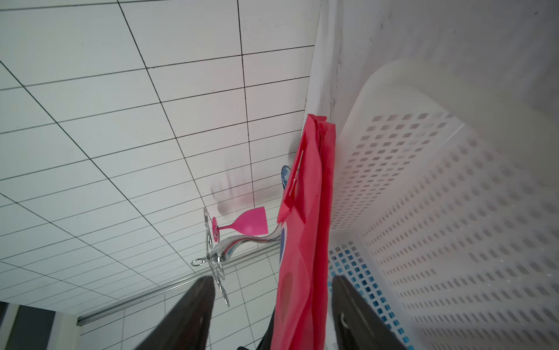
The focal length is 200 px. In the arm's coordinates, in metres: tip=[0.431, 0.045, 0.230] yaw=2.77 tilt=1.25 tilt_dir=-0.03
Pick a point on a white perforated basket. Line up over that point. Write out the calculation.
White perforated basket: at (445, 229)
Where the gripper would land: (549, 177)
Gap right in the picture ≈ -0.018 m
Gap up in the picture ≈ -0.096 m
Picture right, in the arm's axes = (cos(yaw), sin(yaw)) = (cos(2.77), sin(2.77)) = (-0.932, 0.363)
Picture up, in the arm's axes = (-sin(yaw), cos(yaw)) = (-0.363, -0.932)
Move = gap right * picture right + gap up * picture up = -0.018 * (-0.932, 0.363) + (-0.096) * (-0.363, -0.932) = (0.052, 0.083) m
Target = tip + move = (0.431, 0.045) + (0.052, 0.083) = (0.483, 0.128) m
Length of the move = sqrt(0.052^2 + 0.083^2) = 0.098 m
Lined up already (within 0.02 m)? 0.098 >= 0.02, so no
